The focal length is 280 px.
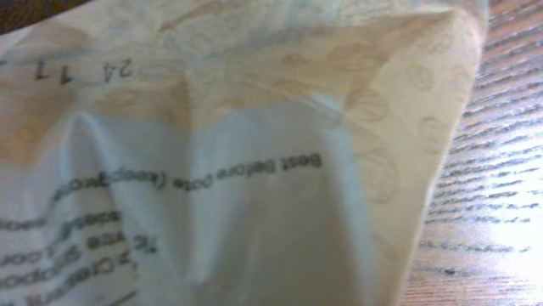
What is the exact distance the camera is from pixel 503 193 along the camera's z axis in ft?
0.238

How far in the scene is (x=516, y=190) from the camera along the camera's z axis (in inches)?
2.79

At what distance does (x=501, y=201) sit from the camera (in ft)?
0.241

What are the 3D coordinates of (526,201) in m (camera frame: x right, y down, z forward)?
(0.067, 0.013, 0.071)

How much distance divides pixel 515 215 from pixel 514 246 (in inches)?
0.41

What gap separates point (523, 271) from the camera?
0.079 metres

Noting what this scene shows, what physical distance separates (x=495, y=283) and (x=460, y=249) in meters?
0.015

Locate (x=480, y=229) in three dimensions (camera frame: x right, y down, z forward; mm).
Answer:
(61, 22, 78)

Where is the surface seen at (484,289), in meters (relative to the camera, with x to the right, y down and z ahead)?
(0.067, 0.043, 0.085)

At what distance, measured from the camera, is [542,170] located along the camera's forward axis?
0.218 feet

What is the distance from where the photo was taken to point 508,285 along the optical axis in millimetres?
82

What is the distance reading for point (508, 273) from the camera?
0.264 ft

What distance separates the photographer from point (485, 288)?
8.5cm

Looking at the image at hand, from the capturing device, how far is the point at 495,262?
81 mm
